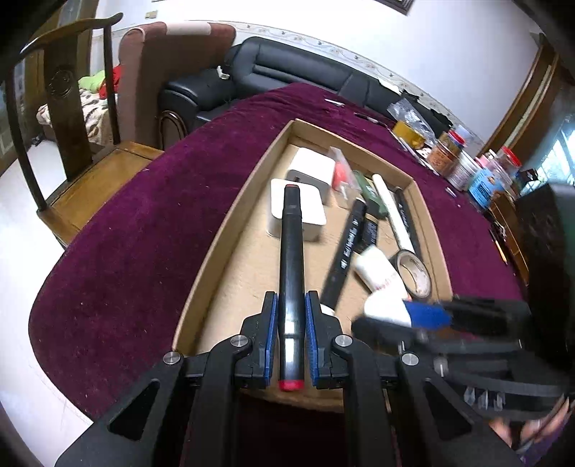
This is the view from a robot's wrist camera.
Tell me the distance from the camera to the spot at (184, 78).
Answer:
935 millimeters
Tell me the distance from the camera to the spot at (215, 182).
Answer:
198 millimeters
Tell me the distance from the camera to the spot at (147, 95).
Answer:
822 millimeters
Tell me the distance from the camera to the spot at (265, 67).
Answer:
1167 millimeters
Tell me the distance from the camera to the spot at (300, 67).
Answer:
1141 millimeters
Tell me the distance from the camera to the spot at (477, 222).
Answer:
441 millimeters
